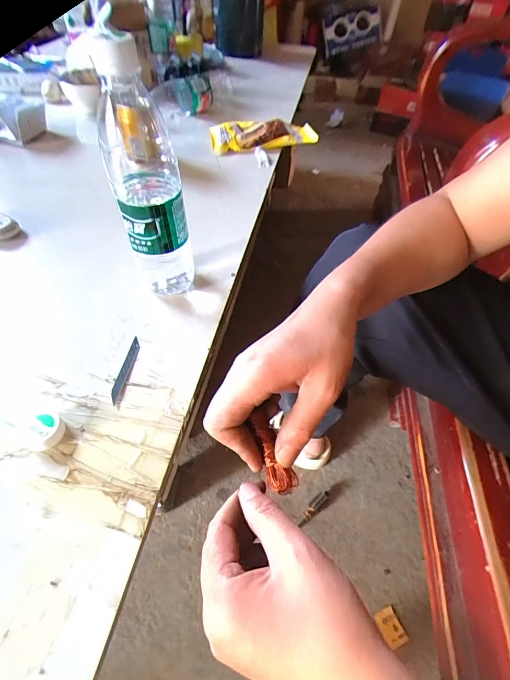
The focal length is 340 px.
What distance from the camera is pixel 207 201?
534mm

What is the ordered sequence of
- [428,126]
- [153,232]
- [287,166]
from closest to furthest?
[153,232] < [428,126] < [287,166]

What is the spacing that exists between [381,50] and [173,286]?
8.271 ft

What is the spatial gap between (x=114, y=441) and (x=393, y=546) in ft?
1.983

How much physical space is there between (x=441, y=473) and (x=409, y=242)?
1.388ft

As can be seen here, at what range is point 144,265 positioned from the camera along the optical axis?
0.408 meters

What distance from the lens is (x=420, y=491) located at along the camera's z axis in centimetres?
56.2

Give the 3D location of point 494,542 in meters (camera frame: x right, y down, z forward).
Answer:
(0.273, 0.232, 0.385)

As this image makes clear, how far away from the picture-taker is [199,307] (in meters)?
0.396

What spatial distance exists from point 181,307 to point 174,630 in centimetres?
53.8

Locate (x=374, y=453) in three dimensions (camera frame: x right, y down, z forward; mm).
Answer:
(266, 253, 753)

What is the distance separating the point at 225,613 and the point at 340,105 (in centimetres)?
250.2

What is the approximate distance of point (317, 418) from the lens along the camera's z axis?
0.724 feet

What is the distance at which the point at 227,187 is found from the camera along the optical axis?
1.890 ft

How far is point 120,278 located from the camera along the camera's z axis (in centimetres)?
40.8

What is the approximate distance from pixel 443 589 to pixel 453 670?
82 mm

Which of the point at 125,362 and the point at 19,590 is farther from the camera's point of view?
the point at 125,362

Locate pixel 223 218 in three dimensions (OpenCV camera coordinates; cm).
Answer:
(-4.9, -18.7, 51.8)

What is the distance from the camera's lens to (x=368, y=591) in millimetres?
601

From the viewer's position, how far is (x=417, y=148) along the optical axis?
1.081 meters

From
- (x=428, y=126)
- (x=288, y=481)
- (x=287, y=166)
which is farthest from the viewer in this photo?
(x=287, y=166)

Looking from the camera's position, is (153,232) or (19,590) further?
(153,232)
